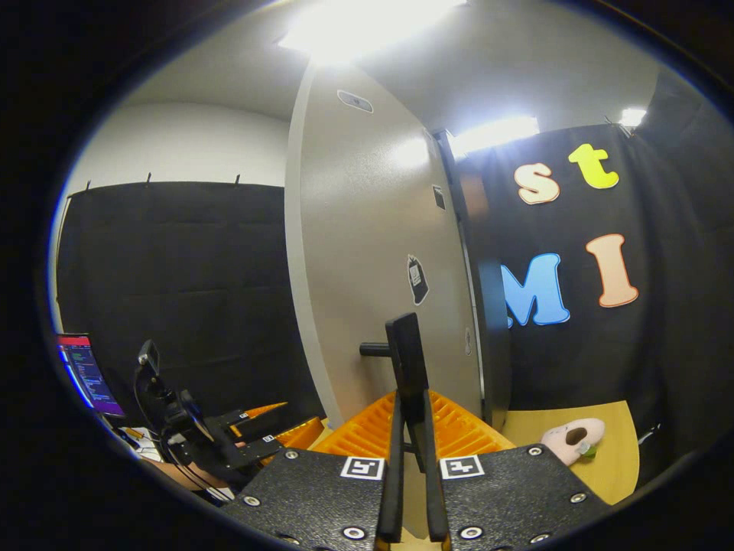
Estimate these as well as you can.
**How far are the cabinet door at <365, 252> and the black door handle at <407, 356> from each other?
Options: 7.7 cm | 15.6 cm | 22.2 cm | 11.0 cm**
7.7 cm

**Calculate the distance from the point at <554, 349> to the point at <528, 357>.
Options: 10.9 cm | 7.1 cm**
10.9 cm

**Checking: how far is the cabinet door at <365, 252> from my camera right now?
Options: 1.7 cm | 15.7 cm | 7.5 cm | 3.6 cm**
15.7 cm

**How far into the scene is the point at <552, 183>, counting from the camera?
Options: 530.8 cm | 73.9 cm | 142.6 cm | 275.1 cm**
73.9 cm

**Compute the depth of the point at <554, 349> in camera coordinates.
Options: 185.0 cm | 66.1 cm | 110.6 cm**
66.1 cm

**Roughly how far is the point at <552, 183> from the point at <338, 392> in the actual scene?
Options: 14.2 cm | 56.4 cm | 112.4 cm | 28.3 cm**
112.4 cm

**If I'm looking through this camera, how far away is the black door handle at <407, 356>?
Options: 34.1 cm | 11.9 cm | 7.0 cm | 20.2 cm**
11.9 cm

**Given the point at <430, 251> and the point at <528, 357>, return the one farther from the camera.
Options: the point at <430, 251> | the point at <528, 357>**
the point at <528, 357>

